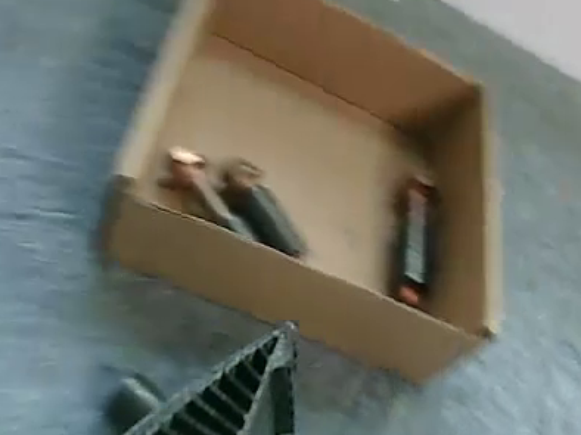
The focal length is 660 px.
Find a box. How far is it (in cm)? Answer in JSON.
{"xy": [272, 78], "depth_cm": 34.3}
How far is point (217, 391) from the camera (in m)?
0.109
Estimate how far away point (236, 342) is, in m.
0.261
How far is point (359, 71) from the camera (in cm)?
34.5
